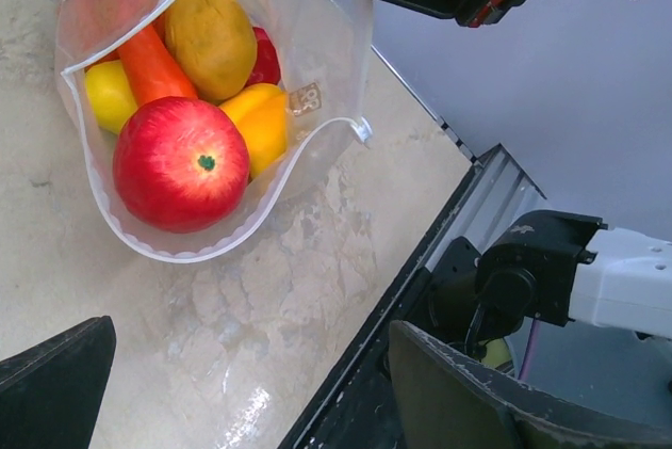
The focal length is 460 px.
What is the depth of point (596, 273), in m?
0.31
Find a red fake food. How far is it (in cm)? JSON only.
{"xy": [267, 70], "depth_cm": 34.2}
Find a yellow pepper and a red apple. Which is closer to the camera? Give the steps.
Yellow pepper: pixel (255, 108), depth ≈ 32.5 cm
Red apple: pixel (180, 158), depth ≈ 24.0 cm
Comparison: 24.0 < 32.5
Answer: red apple
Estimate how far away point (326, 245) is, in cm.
42.6
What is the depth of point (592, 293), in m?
0.31
